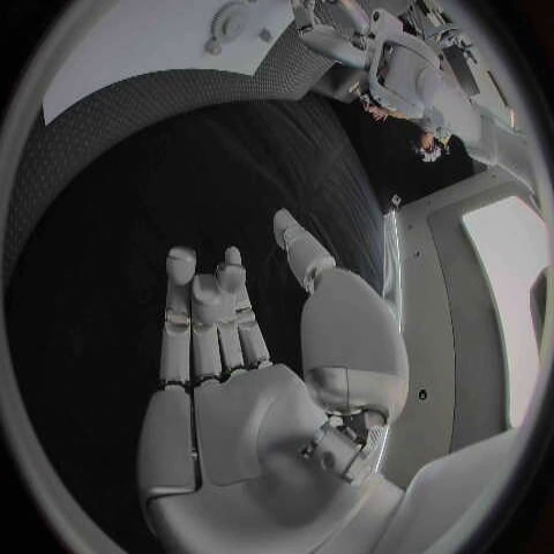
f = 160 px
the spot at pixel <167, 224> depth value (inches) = 16
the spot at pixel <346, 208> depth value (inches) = 48
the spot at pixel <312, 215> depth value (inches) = 33
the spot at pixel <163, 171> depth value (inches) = 16
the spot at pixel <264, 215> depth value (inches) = 25
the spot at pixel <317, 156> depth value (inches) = 43
